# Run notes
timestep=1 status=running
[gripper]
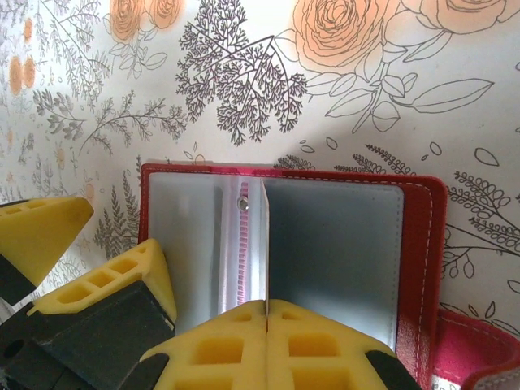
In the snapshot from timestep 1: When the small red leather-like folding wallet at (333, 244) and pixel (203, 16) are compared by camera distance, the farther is pixel (203, 16).
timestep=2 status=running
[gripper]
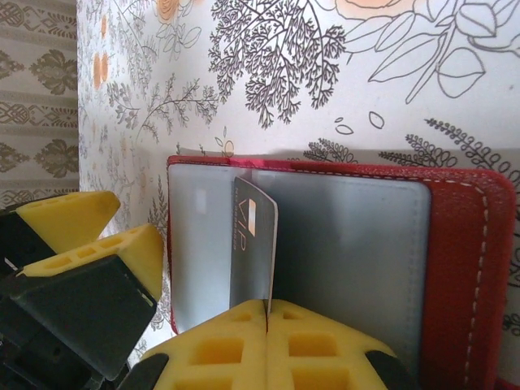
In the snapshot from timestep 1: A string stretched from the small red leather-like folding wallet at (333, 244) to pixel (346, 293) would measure 1.7cm.
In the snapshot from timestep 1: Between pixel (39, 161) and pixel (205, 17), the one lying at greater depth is pixel (39, 161).
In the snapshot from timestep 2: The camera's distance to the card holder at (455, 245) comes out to 6.1cm.
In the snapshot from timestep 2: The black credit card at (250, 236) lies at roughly 10.5cm from the camera.
